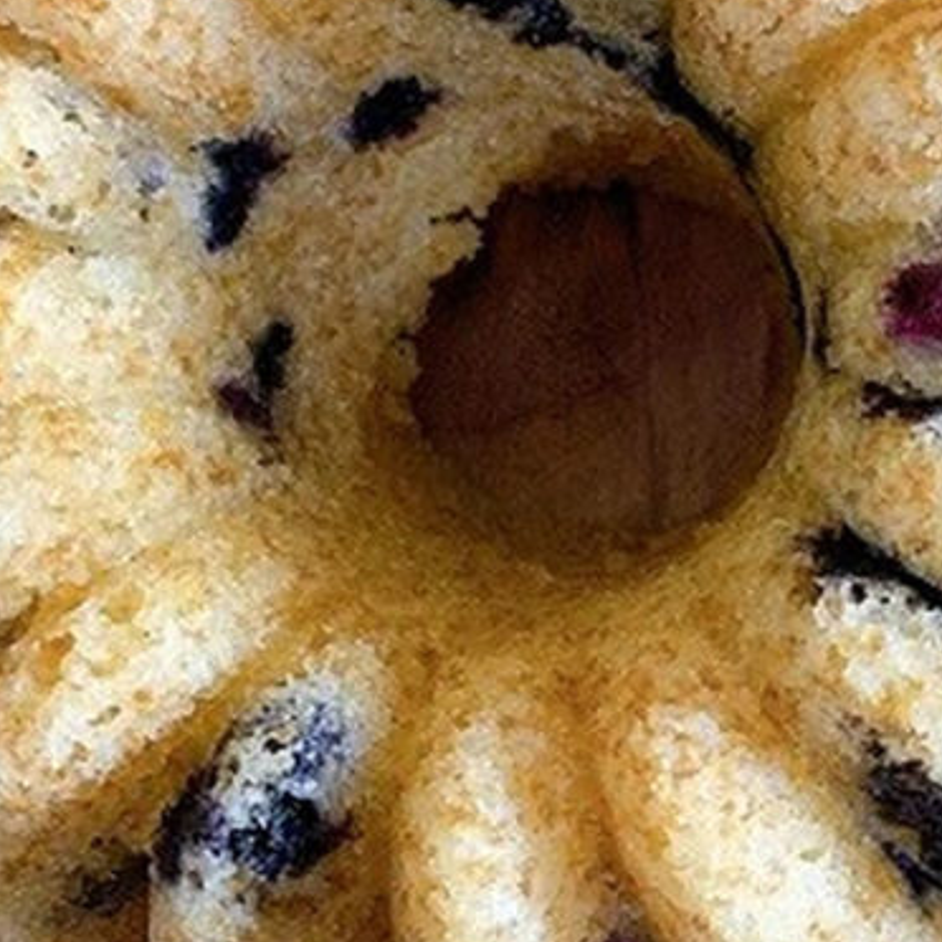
<question>Could a parallel gripper set to 2.8 cm close around the cake center hole at pixel (606, 365)?</question>
<answer>Nope</answer>
